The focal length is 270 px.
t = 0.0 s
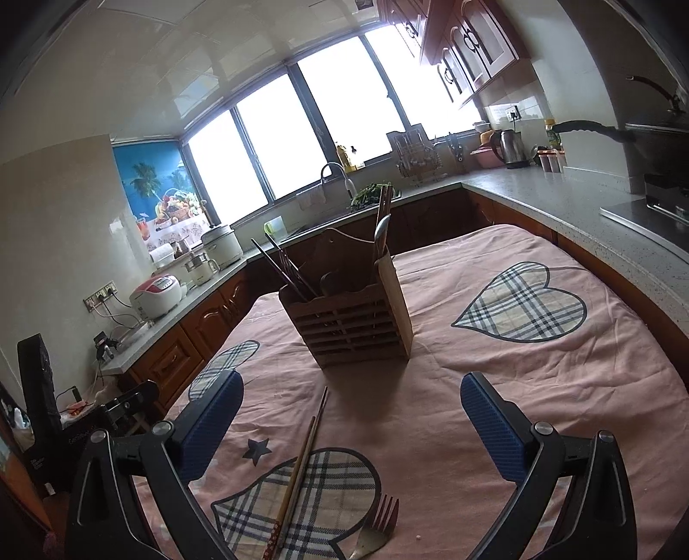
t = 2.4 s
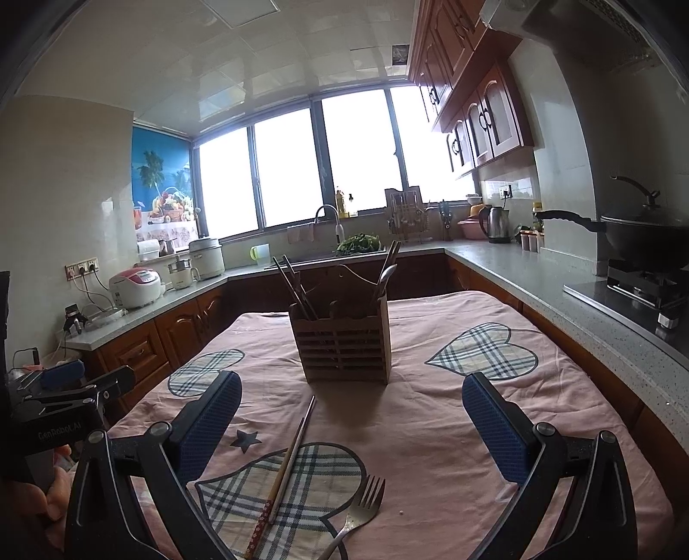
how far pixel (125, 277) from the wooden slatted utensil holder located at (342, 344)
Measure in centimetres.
136.1

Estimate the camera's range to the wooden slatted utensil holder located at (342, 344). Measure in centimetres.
40.8

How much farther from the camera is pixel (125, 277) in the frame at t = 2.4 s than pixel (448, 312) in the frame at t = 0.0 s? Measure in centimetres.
64.4

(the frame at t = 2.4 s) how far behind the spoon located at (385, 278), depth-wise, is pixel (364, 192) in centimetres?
177.2

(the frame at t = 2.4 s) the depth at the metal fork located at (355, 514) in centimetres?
18.8

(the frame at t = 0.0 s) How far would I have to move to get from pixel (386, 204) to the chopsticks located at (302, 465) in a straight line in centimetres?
32.2

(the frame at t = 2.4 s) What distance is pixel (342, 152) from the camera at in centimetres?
210.8

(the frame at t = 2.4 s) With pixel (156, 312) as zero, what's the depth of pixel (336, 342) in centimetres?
-64.2

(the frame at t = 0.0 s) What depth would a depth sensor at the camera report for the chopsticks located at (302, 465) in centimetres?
24.2

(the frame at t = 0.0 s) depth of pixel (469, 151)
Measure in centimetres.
149.9

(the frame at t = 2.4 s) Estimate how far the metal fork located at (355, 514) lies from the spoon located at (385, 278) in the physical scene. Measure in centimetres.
31.5

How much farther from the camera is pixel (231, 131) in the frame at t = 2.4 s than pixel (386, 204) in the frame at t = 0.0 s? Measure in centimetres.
176.5

